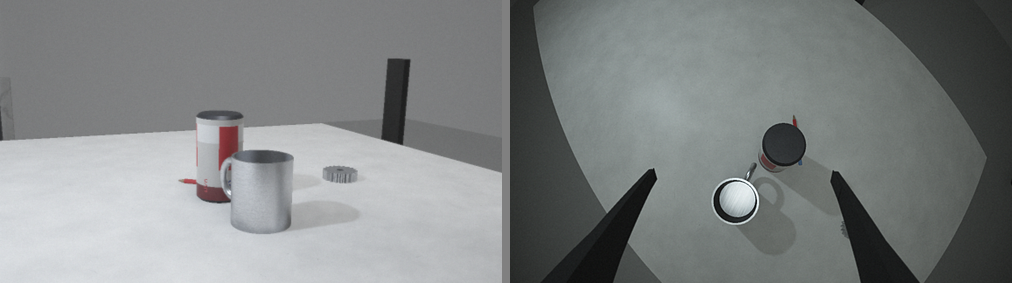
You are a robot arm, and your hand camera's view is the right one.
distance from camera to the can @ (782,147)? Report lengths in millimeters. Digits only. 321
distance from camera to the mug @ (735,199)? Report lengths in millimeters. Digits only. 415
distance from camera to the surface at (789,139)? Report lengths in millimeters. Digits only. 324
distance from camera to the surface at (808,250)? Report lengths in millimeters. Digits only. 404
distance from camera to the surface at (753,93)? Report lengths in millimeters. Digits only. 468
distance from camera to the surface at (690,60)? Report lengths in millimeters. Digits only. 479
